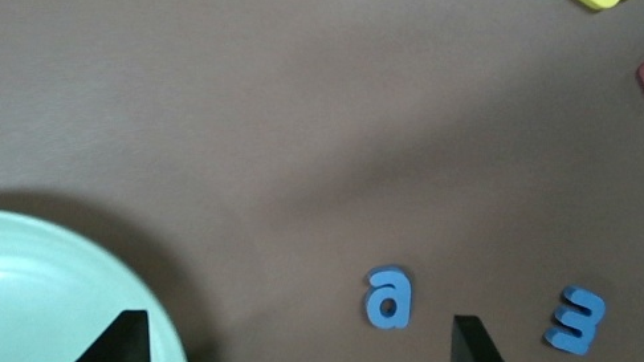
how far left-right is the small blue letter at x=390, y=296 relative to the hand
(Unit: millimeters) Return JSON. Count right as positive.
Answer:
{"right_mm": 41}
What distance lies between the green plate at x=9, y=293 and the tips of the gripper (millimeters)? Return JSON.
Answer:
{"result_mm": 184}
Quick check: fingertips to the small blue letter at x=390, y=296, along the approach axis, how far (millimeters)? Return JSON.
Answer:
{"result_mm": 115}
